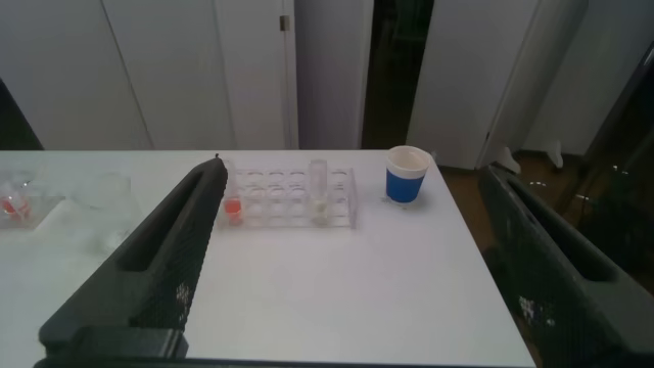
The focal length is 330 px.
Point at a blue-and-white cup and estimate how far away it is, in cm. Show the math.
Pixel: (407, 159)
Endpoints: (392, 199), (413, 148)
Size in the image = sqrt((413 - 392)**2 + (199 - 148)**2) = 55 px
Physical size ~ 10.0 cm
Depth = focal length * physical size / size in the image = 330 * 10.0 / 55 = 60.0 cm
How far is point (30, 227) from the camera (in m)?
0.565
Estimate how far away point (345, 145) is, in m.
1.440
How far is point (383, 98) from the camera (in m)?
2.566
